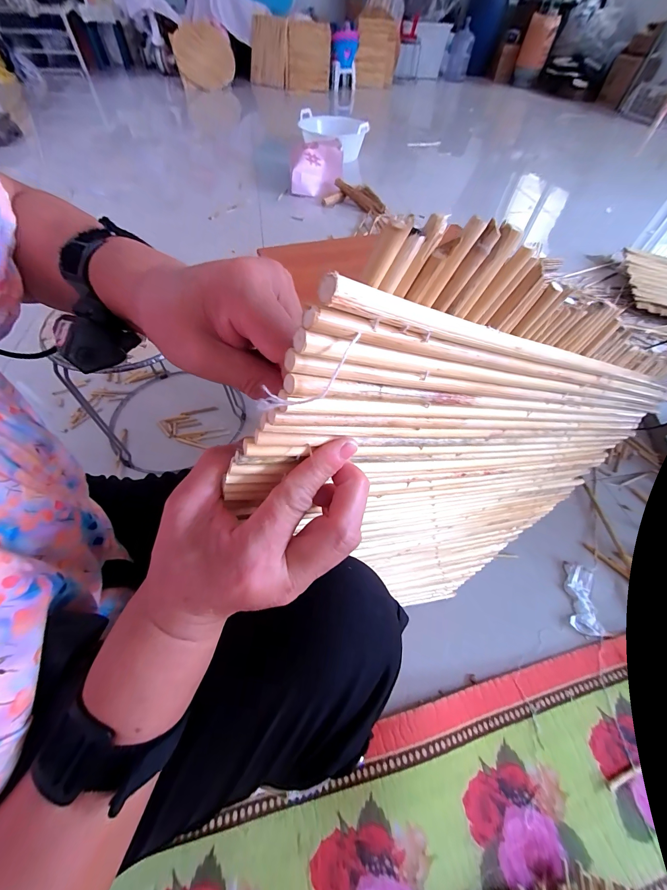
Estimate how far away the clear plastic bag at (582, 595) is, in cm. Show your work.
Opposite edges: (574, 563), (590, 638)
Actual span ≈ 16.0 cm
Span in pixels = sqrt((590 - 574)^2 + (638 - 563)^2) = 77 px
Focal length ≈ 320 px
Depth = focal length * actual span / span in pixels = 320 * 16.0 / 77 = 66.5 cm
